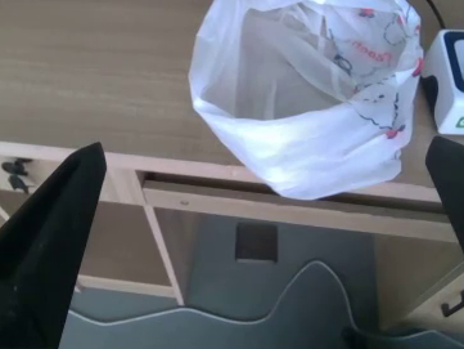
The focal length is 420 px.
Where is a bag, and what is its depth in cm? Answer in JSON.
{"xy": [306, 63], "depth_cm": 54.3}
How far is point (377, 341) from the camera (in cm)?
102.0
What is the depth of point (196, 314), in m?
1.074
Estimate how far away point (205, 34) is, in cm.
47.4
